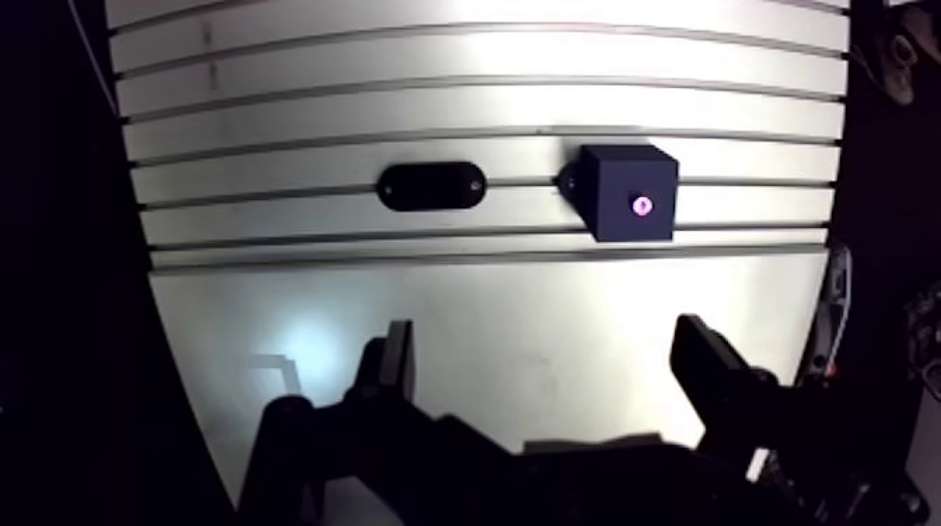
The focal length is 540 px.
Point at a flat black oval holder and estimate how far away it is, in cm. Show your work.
Pixel: (433, 183)
Edge pixels: (374, 188), (486, 184)
Size in pixels = sqrt((486 - 374)^2 + (188 - 184)^2) = 112 px
Real size: about 10.6 cm
Depth = focal length * real size / size in pixels = 540 * 10.6 / 112 = 51.1 cm
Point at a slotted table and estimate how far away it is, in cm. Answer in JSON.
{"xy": [350, 125], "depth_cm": 49.3}
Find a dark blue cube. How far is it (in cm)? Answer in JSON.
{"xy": [630, 190], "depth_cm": 44.2}
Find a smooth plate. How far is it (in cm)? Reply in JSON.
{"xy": [492, 301], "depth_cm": 56.1}
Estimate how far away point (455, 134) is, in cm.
50.1
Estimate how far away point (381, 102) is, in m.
0.484
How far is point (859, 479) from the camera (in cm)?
8.2
